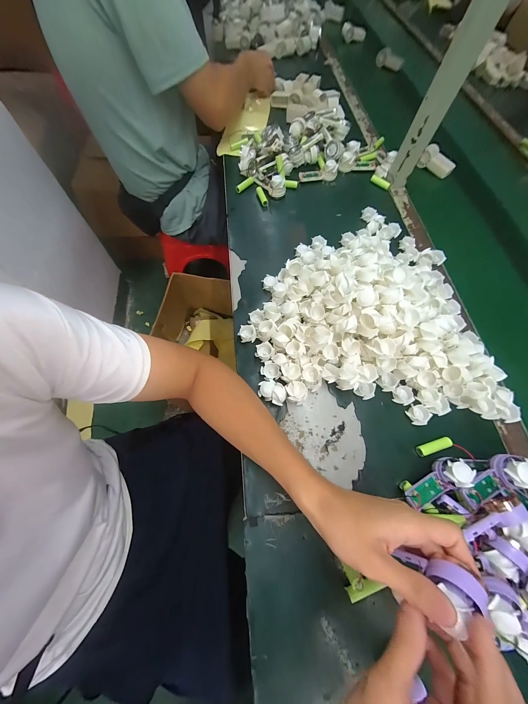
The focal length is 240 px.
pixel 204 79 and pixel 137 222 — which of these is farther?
pixel 137 222

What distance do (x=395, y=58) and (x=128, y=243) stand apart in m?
1.234

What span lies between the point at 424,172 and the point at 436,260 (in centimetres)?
33.1

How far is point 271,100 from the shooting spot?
2.224 ft

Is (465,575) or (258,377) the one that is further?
(258,377)

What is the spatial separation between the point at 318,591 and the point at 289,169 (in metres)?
0.776

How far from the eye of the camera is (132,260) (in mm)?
1241

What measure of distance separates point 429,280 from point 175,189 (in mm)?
696

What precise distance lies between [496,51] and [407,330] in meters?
1.284

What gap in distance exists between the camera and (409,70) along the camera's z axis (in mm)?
816

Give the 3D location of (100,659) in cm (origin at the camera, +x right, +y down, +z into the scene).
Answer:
(-23.4, 44.0, 34.3)

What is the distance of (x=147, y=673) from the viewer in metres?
0.348

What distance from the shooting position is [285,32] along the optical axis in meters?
0.788

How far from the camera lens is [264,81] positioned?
2.069 feet

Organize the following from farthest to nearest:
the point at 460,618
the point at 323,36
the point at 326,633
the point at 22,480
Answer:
the point at 323,36
the point at 326,633
the point at 22,480
the point at 460,618

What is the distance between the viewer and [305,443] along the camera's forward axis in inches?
14.17

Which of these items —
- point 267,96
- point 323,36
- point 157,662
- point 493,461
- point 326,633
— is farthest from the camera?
point 323,36

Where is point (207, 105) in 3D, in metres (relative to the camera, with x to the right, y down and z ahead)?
(-0.133, -0.580, 0.564)

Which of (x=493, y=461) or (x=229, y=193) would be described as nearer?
(x=493, y=461)

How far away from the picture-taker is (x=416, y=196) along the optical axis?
66.8cm

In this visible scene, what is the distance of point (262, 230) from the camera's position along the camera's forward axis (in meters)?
0.516

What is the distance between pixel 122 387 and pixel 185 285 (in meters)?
0.744

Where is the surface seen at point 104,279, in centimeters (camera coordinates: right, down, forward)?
(-66.0, -29.9, 98.9)
